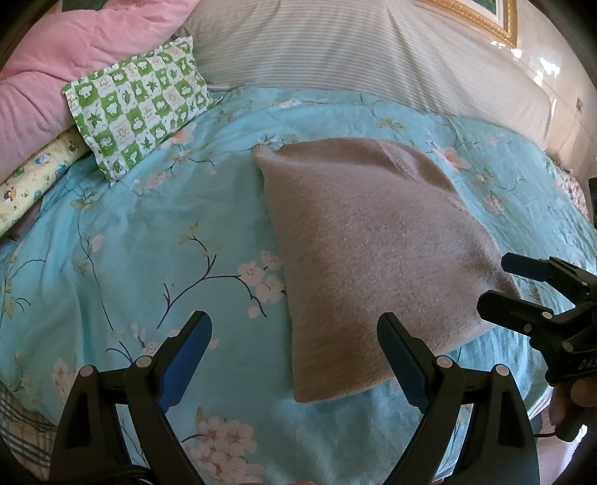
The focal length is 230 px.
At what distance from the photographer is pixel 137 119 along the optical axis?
0.289 m

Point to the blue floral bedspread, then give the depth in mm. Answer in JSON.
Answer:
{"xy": [149, 231], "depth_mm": 242}

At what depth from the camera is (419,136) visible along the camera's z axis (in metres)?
0.409

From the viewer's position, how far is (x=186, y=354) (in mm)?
79

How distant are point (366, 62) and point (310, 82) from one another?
163 mm

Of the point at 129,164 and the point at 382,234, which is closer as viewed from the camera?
the point at 382,234

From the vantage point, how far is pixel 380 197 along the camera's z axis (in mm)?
195

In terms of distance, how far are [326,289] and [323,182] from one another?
0.102 meters

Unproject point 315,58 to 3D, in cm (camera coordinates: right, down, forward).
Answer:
(5.4, -48.8, 43.2)

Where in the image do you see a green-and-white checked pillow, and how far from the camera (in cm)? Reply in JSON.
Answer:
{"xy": [138, 107], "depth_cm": 28.2}

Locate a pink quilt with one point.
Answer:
(74, 48)

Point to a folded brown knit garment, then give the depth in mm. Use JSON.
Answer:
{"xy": [374, 243], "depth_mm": 169}

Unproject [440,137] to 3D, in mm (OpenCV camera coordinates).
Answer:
(357, -276, 428)

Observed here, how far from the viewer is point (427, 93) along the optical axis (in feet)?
1.520

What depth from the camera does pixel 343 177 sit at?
0.211 meters

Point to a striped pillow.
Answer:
(355, 48)

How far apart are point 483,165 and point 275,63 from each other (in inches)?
22.23

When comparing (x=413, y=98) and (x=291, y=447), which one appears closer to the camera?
(x=291, y=447)

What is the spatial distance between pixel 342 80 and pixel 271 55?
19.7cm

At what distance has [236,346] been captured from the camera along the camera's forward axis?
0.172 m

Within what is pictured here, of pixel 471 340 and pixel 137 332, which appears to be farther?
pixel 137 332

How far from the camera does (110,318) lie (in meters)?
0.164

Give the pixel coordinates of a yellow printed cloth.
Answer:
(34,176)
